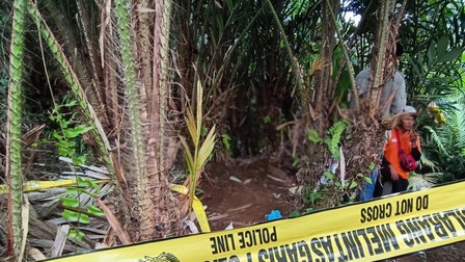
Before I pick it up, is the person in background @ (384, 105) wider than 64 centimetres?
Nope
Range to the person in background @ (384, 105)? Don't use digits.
Three hundred sixty centimetres
